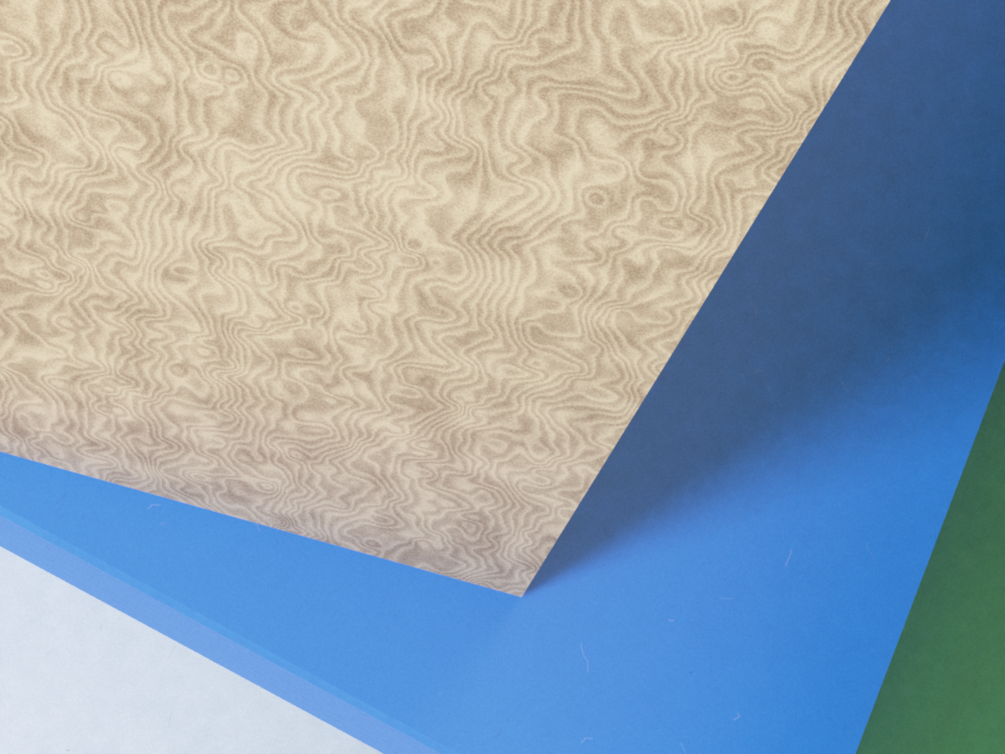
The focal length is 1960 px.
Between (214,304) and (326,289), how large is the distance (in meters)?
0.036

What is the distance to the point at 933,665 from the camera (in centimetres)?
60.7

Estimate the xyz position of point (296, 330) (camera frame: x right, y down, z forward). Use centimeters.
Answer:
(-5.6, -1.3, 52.9)

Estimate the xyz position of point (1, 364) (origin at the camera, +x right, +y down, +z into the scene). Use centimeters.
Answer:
(-14.8, -0.4, 57.8)

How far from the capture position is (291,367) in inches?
21.53

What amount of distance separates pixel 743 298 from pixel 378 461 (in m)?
0.195

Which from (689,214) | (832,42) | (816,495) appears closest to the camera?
(832,42)

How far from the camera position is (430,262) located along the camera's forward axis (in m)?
0.489

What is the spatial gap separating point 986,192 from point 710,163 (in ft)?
1.212

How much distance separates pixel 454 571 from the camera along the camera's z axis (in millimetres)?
639

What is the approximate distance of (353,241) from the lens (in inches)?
19.22

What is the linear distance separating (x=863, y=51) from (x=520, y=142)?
15.31 inches

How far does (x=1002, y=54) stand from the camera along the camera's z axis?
2.663 feet

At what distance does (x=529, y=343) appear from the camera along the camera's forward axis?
0.513m

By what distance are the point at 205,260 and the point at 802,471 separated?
267 mm

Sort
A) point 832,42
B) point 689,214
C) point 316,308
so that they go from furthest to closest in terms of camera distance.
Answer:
point 316,308
point 689,214
point 832,42

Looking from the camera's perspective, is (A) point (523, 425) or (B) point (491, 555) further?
(B) point (491, 555)

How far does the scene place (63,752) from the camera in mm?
1374

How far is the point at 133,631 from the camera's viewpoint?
4.683 feet

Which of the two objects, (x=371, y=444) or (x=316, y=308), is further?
(x=371, y=444)

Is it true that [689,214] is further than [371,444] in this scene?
No

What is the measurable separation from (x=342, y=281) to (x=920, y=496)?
0.280 metres

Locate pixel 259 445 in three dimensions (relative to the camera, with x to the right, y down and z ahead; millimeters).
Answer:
(-73, 21, 590)
